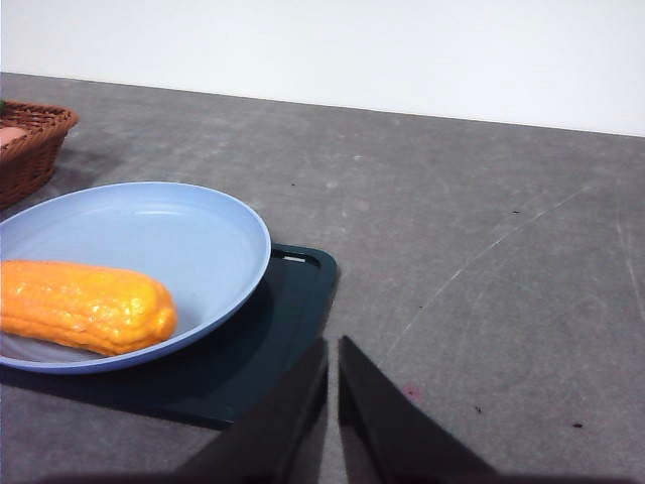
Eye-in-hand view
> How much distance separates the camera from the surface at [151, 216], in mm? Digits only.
388
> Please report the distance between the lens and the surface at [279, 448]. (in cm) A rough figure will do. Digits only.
7
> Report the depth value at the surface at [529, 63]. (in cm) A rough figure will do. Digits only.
64
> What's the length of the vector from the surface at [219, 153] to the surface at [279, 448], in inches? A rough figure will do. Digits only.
20
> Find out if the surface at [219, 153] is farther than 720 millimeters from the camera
No.
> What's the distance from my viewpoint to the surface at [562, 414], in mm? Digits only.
250
